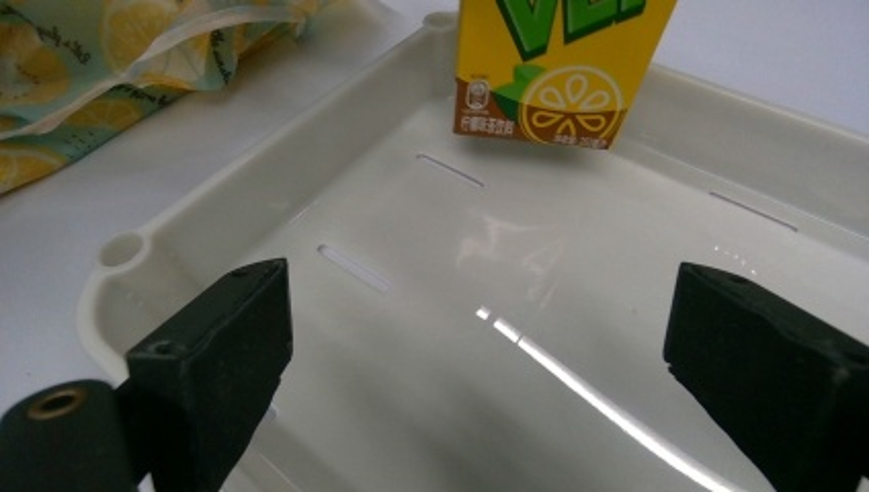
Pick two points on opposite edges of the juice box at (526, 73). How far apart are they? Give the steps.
Actual size ≈ 6.3 cm
Edge pixels: (458, 73), (642, 73)
Apparent size = 642 - 458 = 184 px
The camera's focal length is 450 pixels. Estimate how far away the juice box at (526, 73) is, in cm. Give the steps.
Depth = focal length × actual size / apparent size = 450 × 6.3 / 184 = 15.4 cm
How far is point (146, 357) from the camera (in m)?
0.06
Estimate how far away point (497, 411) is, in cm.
13.9
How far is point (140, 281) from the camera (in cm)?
13.2
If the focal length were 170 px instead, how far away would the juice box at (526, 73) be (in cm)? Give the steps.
Depth = focal length × actual size / apparent size = 170 × 6.3 / 184 = 5.8 cm
